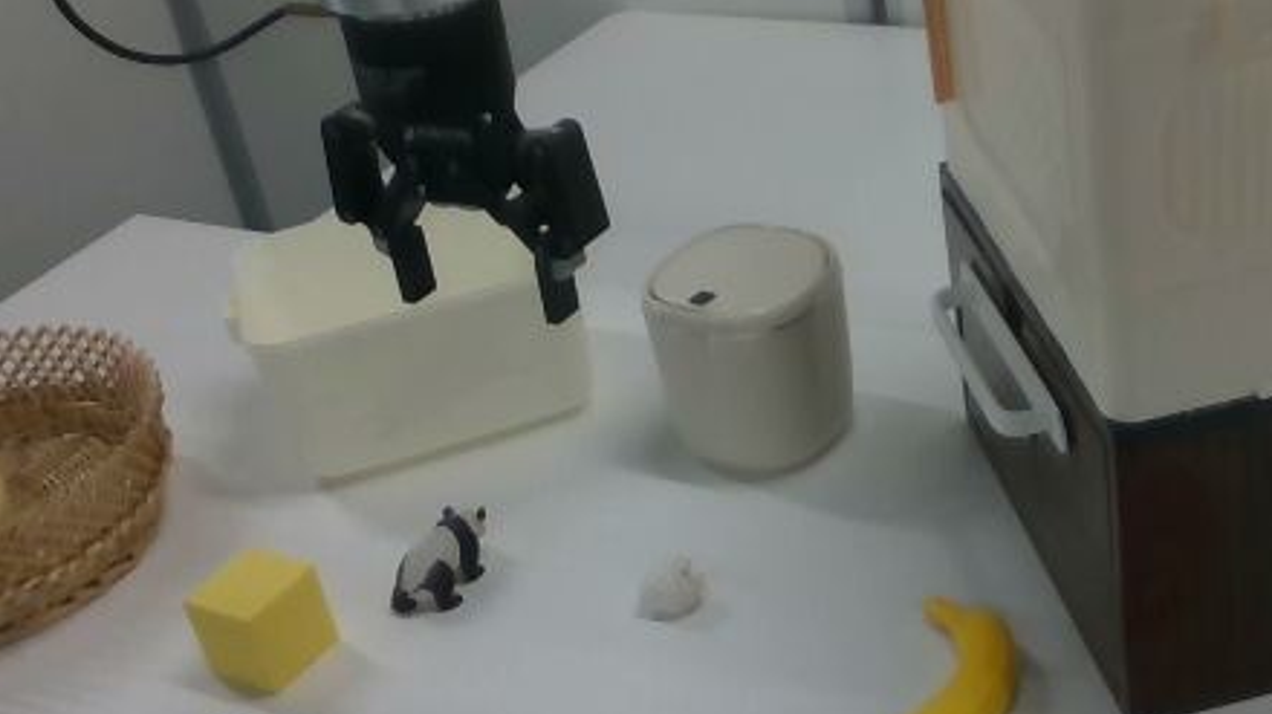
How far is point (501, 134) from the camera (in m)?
0.839
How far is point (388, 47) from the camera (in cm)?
80.4
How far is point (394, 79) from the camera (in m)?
0.812
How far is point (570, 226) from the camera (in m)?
0.843
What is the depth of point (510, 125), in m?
0.846
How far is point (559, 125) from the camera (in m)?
0.837
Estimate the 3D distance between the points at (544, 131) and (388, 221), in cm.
11.4
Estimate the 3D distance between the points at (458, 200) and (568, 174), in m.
0.068
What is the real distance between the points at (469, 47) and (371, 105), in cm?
5.7
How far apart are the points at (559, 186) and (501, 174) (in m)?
0.036
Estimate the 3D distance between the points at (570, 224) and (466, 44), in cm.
9.6
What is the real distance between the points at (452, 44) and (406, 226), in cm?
13.5
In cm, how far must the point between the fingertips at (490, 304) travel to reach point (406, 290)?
4.6
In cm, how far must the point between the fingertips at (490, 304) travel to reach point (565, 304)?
5.5
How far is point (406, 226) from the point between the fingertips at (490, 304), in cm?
5.9
